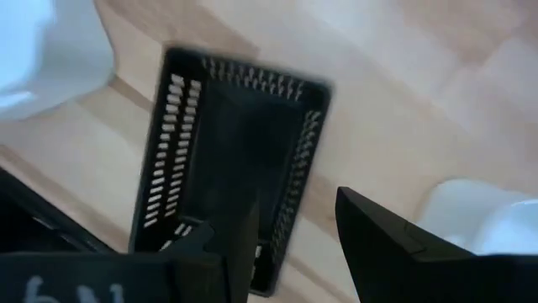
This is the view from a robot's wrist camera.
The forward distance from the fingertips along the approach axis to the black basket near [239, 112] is 5 inches.
